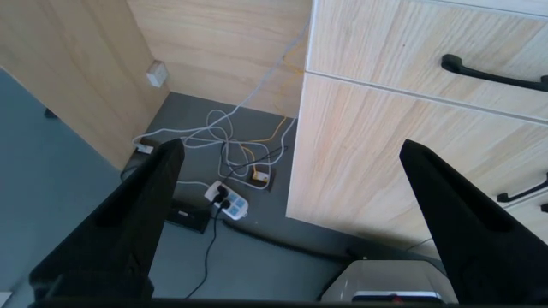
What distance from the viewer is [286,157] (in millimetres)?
1152

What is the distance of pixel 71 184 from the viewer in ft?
3.698

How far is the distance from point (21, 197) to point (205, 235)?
0.748 m

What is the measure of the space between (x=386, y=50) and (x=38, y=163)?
1.393 metres

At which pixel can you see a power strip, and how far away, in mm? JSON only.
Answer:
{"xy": [228, 201], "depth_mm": 1049}

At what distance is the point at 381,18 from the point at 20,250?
1.336 meters

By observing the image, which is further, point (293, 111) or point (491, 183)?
point (293, 111)

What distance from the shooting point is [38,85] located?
759 millimetres

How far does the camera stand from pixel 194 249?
100.2 cm

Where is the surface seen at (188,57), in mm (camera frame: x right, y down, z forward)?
(-329, -380, 1082)

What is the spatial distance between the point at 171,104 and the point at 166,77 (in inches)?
4.65

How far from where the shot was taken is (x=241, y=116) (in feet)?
4.027

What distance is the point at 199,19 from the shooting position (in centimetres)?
92.0

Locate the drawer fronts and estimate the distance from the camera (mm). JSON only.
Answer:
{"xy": [411, 128], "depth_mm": 453}

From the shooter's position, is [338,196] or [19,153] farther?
[19,153]

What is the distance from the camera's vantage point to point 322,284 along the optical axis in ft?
3.132

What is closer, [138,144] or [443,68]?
[443,68]

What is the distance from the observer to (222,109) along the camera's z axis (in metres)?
1.246

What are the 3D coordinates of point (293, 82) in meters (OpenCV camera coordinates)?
(0.065, -0.276, 1.047)
